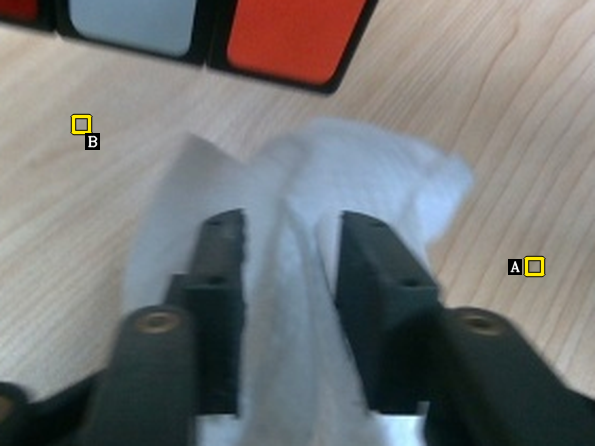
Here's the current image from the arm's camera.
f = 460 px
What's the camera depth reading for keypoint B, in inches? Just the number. 6.1
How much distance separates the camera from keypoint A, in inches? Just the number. 6.6
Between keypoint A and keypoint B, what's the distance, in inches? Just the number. 6.5
